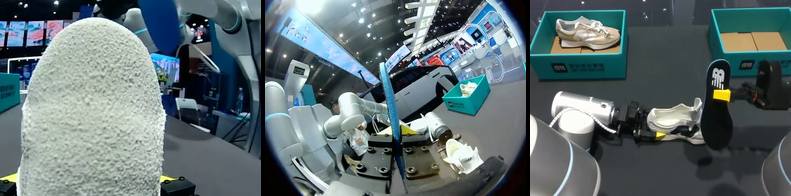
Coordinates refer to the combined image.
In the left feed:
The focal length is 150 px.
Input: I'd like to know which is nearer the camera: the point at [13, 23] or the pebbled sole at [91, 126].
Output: the pebbled sole at [91, 126]
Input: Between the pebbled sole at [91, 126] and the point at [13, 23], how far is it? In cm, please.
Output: about 559.8 centimeters
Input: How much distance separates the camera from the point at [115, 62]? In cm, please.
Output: about 5.2 centimeters
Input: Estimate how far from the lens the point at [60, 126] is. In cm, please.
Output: about 4.3 centimeters
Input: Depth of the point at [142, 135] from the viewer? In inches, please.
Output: about 2.0 inches
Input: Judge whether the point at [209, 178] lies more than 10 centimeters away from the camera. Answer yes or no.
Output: yes
